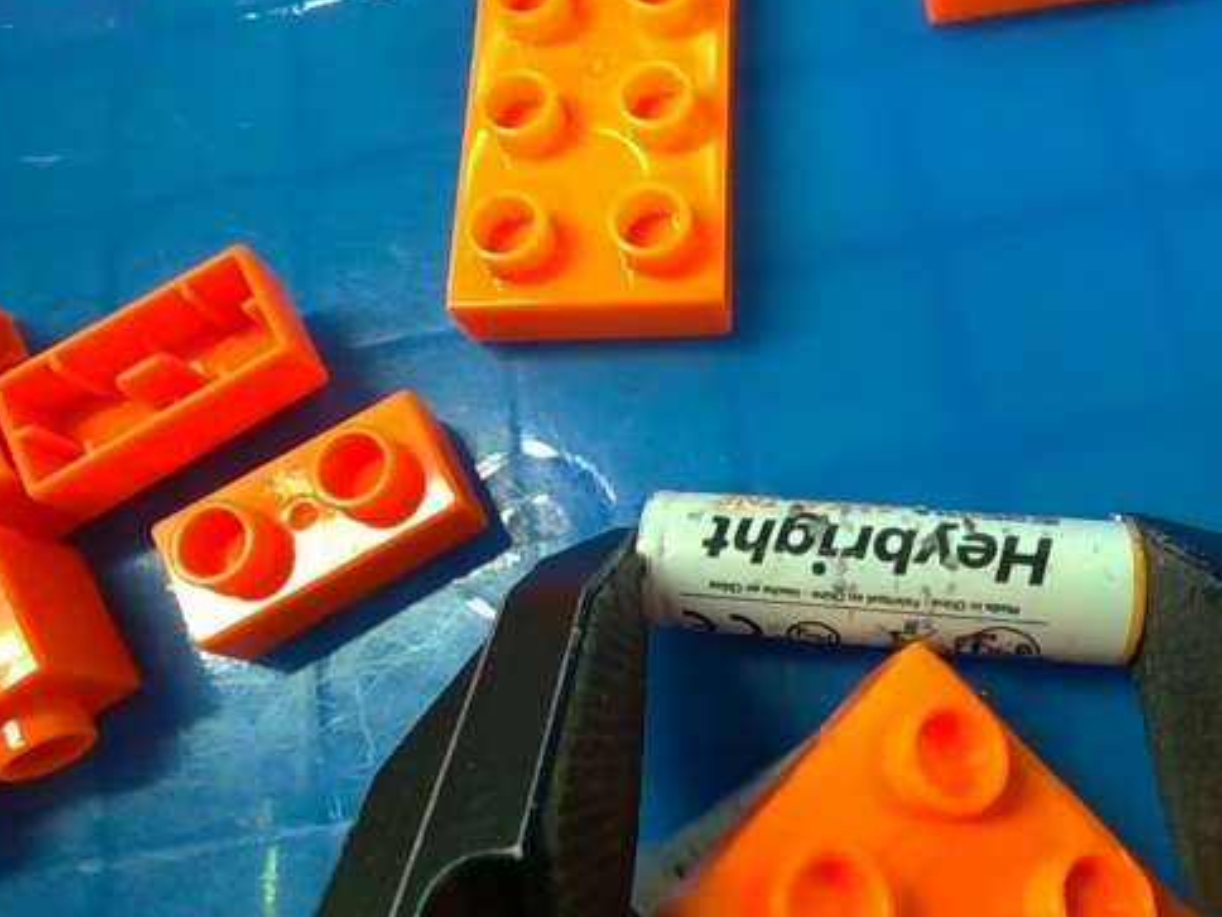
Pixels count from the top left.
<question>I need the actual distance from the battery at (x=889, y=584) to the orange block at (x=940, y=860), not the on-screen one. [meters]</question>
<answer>0.026</answer>
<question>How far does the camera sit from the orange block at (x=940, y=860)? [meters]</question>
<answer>0.084</answer>
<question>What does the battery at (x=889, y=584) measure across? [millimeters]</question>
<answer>14</answer>
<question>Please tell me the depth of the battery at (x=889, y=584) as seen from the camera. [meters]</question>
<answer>0.098</answer>
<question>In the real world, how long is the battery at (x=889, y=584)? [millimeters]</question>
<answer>48</answer>
